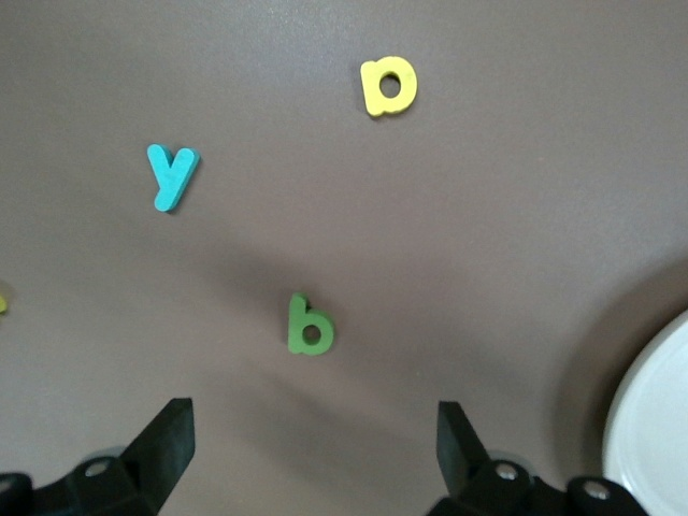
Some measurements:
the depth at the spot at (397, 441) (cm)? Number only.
24.2
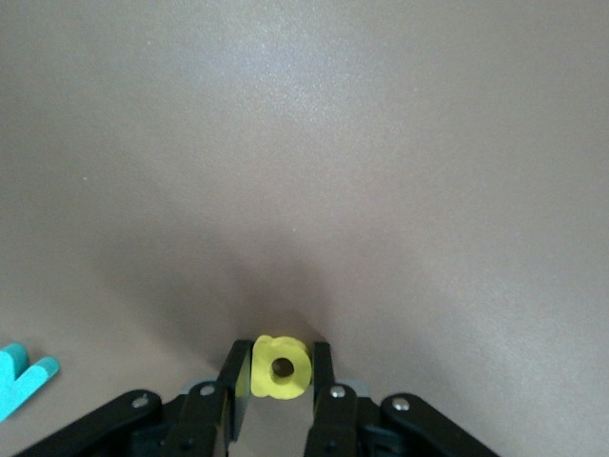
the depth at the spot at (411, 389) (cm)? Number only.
16.0
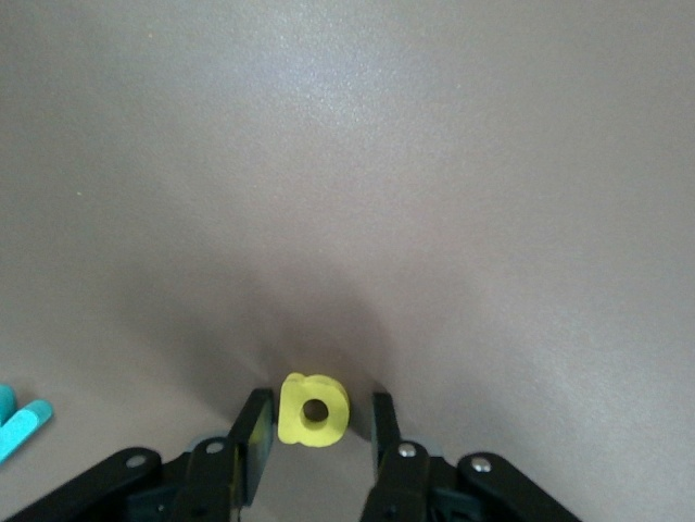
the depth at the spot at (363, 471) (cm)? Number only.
16.0
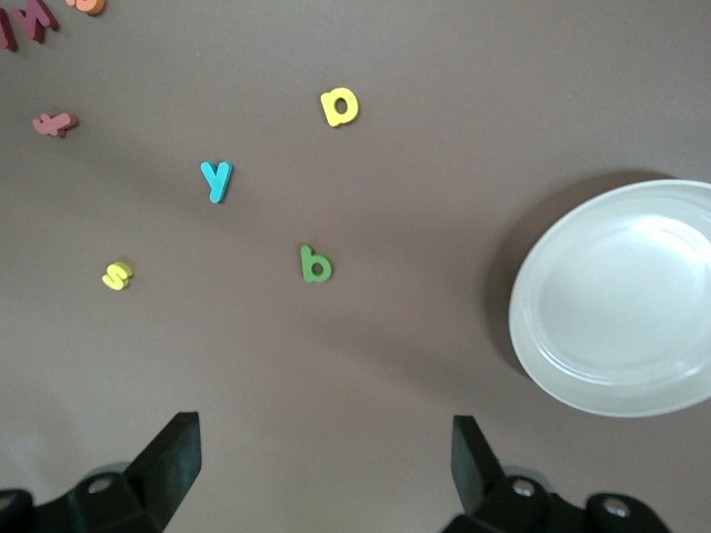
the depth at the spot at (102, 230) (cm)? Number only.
38.1
